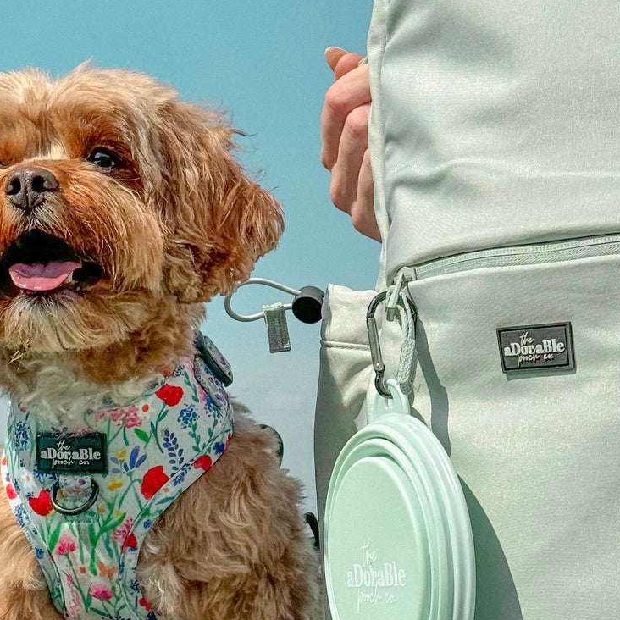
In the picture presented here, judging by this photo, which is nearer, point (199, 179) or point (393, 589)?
point (393, 589)

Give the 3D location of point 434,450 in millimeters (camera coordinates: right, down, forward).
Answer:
(156, 177, 1576)

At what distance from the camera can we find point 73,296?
7.90 ft

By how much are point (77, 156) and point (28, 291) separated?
32 centimetres

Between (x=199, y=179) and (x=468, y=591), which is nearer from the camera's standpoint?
(x=468, y=591)

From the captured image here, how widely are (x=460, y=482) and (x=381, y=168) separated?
0.49 meters

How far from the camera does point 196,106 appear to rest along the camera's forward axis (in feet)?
9.30

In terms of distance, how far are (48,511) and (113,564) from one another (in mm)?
160

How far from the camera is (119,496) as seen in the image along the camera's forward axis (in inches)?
92.0

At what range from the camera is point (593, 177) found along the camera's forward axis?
1.51 meters

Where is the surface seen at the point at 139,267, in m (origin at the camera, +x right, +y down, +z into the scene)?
(-0.33, -0.08, 2.43)

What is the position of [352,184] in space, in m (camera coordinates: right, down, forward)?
(0.07, -0.21, 2.09)

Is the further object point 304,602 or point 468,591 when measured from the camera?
point 304,602

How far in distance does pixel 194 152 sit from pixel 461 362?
122 centimetres

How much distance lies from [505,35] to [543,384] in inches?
17.5

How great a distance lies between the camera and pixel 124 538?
2.32 meters

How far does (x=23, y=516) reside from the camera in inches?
94.3

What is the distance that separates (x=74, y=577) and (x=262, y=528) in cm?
37

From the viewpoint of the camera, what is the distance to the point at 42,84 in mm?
2638

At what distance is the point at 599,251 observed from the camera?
149 centimetres

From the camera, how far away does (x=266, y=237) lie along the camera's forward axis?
8.75 ft
